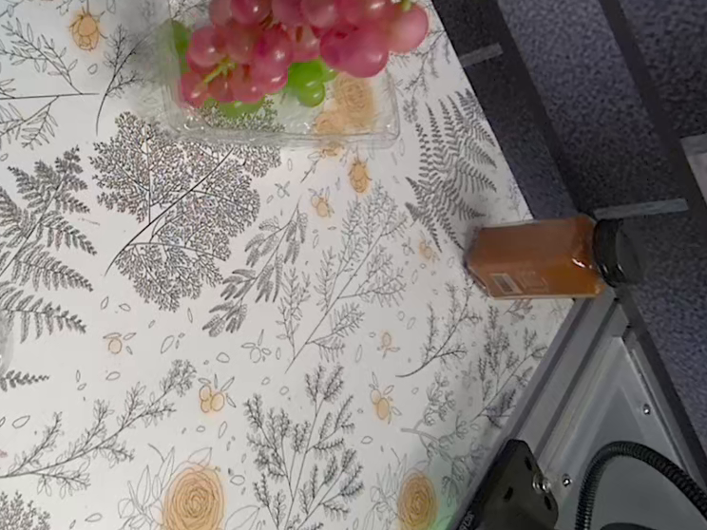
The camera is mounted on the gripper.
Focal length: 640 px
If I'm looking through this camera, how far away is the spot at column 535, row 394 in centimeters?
60.8 cm

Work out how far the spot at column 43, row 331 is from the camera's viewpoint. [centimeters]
29.4 cm

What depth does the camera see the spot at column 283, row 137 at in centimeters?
42.4 cm

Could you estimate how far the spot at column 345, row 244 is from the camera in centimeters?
45.8 cm

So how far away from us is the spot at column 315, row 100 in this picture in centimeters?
42.0 cm

